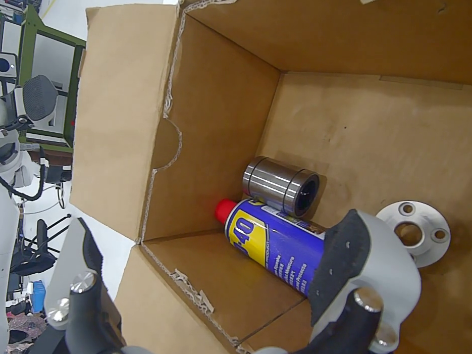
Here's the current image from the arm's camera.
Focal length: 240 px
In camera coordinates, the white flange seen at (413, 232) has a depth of 20 centimeters.
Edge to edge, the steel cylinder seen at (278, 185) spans 5 centimeters.
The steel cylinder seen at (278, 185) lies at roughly 25 centimeters from the camera.
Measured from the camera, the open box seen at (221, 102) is 25 centimeters away.
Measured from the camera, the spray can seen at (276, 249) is 24 centimeters away.
